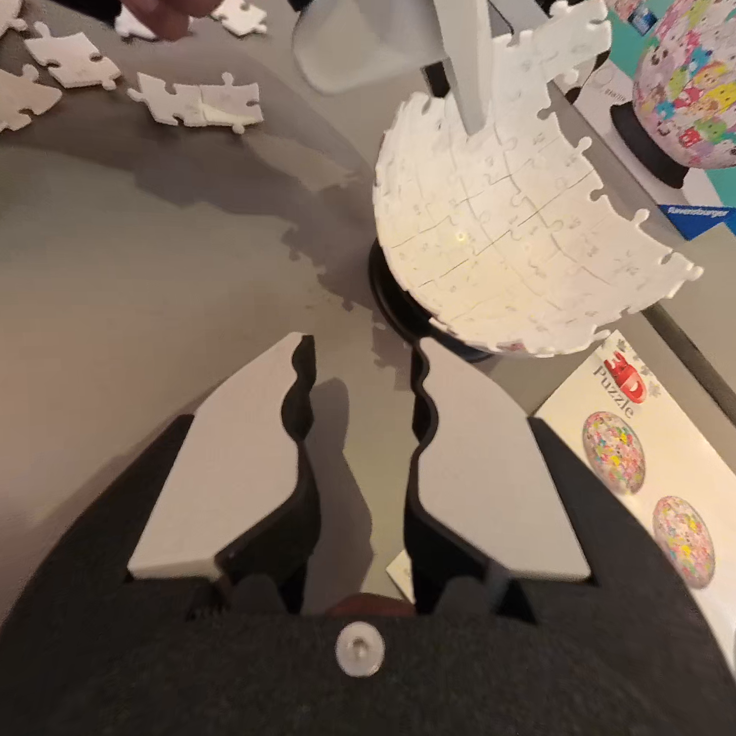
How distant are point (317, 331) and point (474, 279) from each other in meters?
0.083

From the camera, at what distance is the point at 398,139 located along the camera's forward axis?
165 mm

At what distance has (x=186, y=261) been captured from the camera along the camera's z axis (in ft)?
0.568

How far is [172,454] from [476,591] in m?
0.062

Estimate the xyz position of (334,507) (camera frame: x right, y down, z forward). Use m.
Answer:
(-0.014, 0.056, 0.159)

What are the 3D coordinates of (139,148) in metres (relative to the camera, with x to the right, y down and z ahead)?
(-0.106, -0.101, 0.184)

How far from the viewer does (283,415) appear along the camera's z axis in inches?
3.62

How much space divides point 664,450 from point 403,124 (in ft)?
0.749

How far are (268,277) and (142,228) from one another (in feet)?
0.182

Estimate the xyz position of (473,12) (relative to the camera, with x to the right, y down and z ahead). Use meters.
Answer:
(0.031, -0.106, 0.120)

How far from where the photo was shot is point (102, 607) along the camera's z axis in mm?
56

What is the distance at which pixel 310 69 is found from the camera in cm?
13.1

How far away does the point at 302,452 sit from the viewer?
0.268ft

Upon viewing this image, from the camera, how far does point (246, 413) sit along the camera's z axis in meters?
0.092

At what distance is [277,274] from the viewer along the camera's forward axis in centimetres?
18.7

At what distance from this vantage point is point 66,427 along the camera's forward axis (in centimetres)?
13.7

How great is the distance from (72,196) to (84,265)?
33mm
